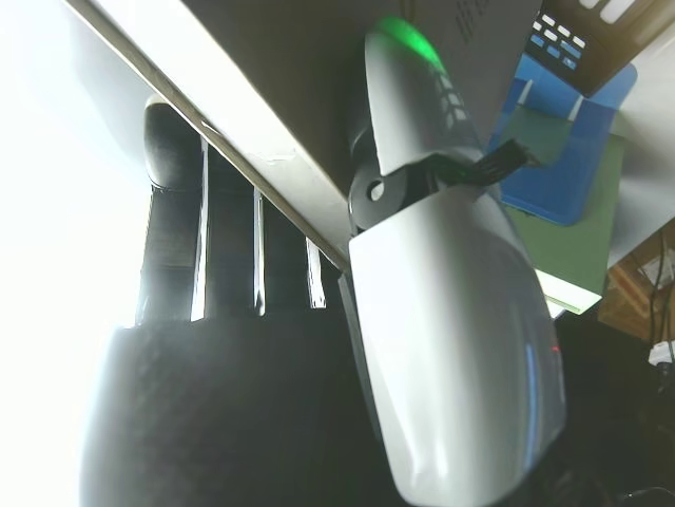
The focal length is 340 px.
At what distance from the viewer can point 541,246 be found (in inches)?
10.42

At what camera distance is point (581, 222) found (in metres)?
0.28

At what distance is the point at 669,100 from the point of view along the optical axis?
29.4 centimetres

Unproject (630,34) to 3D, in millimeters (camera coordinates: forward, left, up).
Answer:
(254, -238, 194)

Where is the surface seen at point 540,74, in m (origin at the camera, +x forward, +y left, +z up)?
(0.323, -0.201, 0.197)

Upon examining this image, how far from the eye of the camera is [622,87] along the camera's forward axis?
30.0 centimetres

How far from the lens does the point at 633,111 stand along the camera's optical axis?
31.2cm

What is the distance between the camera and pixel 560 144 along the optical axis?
0.32m

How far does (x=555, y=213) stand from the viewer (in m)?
0.28

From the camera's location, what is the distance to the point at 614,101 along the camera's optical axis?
313 mm

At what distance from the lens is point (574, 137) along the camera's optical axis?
32.0 cm

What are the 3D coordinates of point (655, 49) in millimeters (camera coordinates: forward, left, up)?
(268, -274, 193)
